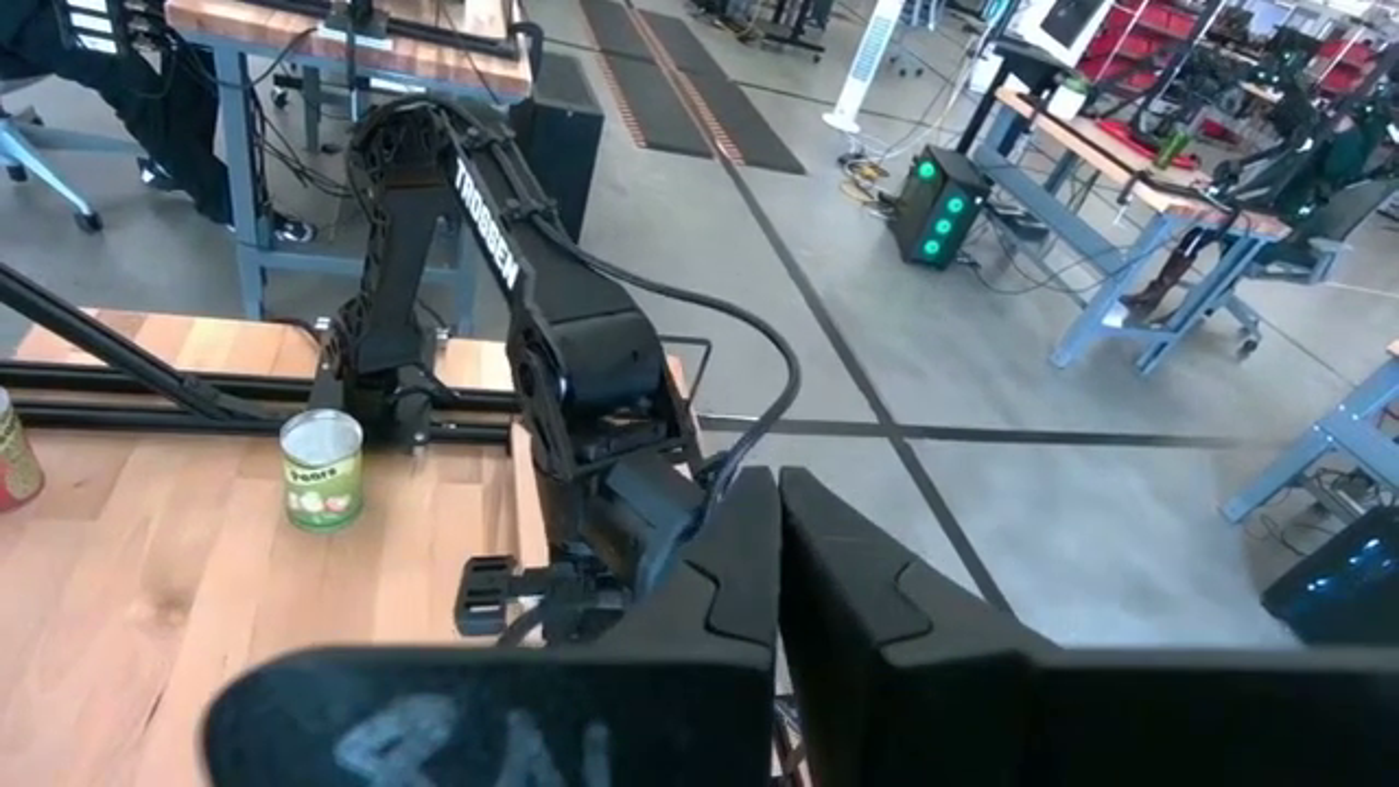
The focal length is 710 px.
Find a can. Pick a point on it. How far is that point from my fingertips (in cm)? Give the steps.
Where the fingertips would meet: at (766, 508), depth ≈ 10.9 cm
Can: at (322, 436), depth ≈ 64.3 cm
Forward = object depth - fingertip depth = 64.3 - 10.9 = 53.4 cm
Right of the fingertips ≈ -35.5 cm
Down from the fingertips ≈ 2.5 cm
Distance = √(forward² + right² + down²) = √(53.4² + (-35.5)² + 2.5²) = 64.2 cm
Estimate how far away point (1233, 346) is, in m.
4.193
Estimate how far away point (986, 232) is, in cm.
431.2
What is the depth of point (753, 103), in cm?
529.8
